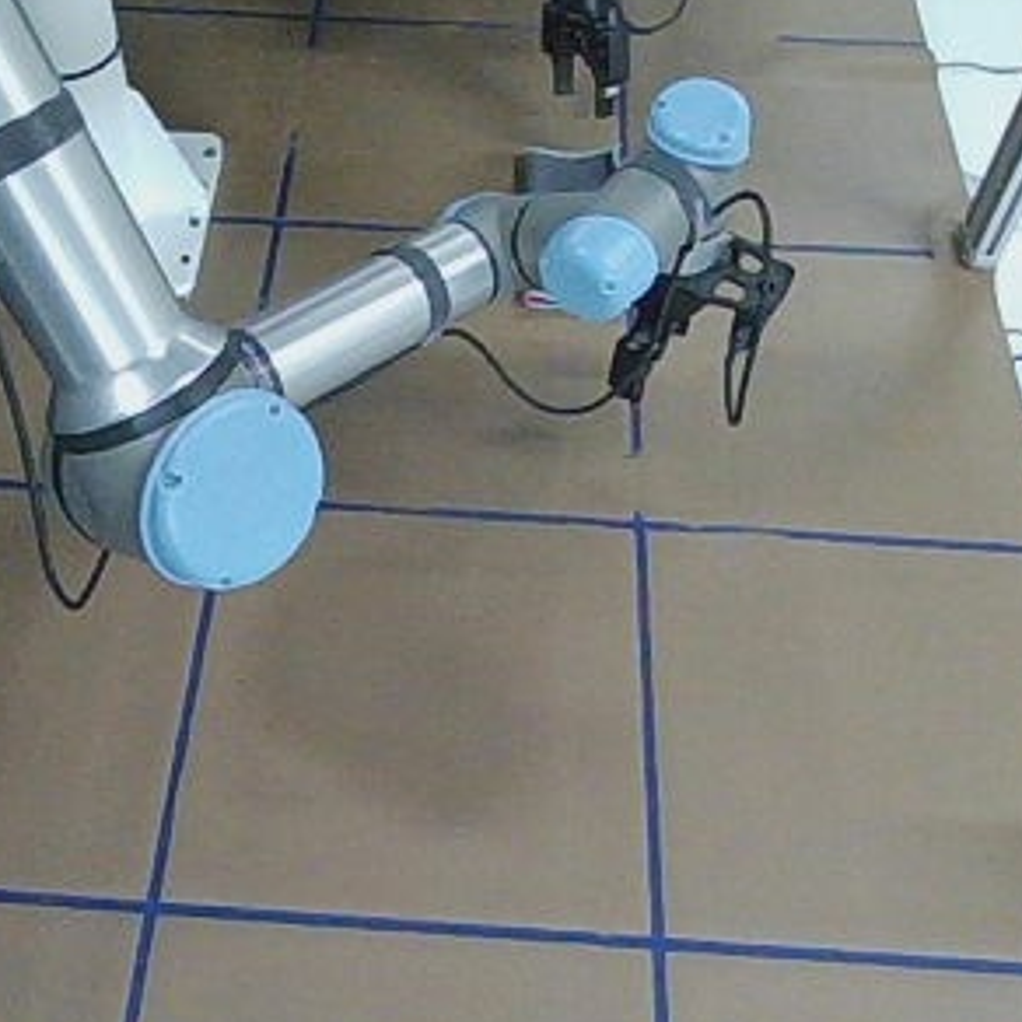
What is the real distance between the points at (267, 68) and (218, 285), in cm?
39.6
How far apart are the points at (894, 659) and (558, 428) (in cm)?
38.6
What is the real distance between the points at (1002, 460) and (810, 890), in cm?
51.7
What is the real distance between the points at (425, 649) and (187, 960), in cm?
33.6
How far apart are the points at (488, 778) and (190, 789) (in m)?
0.250
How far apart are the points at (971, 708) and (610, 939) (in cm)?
39.0
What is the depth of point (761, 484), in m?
1.268
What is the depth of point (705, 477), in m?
1.272
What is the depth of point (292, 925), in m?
1.014
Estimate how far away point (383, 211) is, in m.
1.494
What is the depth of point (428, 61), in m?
1.659
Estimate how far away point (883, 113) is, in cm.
160.4
